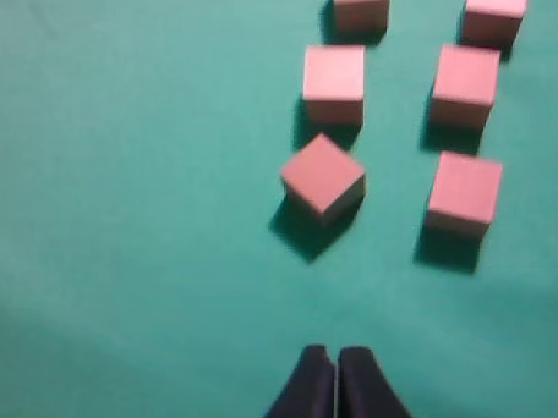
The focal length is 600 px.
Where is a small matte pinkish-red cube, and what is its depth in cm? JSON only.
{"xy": [463, 201], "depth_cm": 27.6}
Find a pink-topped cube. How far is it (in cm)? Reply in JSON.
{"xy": [332, 94], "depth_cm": 30.1}
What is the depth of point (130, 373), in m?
0.28
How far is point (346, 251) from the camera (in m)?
0.30
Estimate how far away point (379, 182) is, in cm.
31.3
